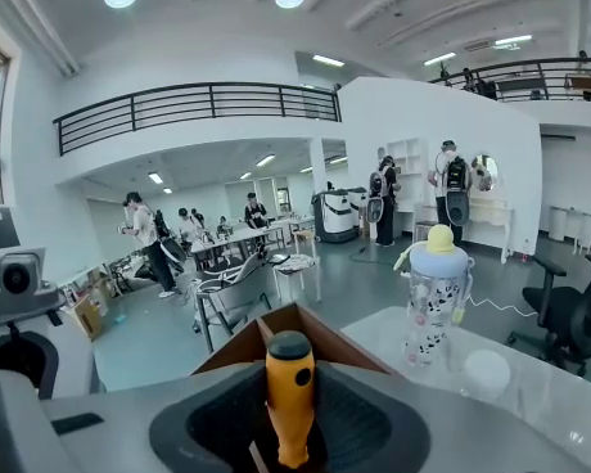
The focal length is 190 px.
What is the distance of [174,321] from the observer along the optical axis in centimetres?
190.9

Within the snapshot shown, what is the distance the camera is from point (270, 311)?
0.700 feet

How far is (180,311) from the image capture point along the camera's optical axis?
2126 millimetres

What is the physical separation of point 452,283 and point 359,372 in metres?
0.23

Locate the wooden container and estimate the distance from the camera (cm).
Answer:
(330, 341), 16.9 cm

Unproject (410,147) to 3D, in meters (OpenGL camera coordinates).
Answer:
(2.143, 1.742, -3.303)

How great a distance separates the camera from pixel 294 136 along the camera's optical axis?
4.10 metres

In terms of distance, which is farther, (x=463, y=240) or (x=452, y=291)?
(x=463, y=240)

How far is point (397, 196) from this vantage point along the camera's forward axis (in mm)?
3739

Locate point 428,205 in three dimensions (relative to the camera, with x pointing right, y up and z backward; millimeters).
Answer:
(2434, 647, -3225)

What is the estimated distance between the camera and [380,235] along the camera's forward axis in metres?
3.45

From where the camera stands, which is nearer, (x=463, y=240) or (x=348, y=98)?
(x=463, y=240)

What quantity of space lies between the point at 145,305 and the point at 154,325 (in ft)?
2.82

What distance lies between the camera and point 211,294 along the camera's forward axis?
3.141 ft

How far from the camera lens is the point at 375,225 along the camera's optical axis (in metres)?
3.64

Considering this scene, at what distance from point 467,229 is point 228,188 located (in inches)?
213.96

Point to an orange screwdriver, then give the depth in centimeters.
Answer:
(289,393), 8.4 centimeters

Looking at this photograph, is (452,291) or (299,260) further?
(299,260)

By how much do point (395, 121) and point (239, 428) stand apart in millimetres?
4580
